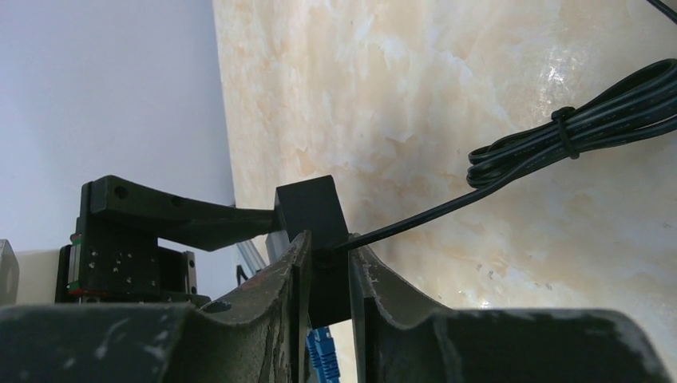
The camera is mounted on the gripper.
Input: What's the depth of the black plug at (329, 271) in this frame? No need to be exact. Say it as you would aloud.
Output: Fifteen centimetres.
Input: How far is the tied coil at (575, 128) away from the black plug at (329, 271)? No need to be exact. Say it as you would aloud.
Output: Eleven centimetres.
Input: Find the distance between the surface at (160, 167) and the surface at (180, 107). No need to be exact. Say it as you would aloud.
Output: Twelve centimetres.
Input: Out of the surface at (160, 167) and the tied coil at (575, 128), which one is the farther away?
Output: The surface at (160, 167).
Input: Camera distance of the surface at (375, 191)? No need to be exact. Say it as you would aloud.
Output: Twenty-four centimetres.
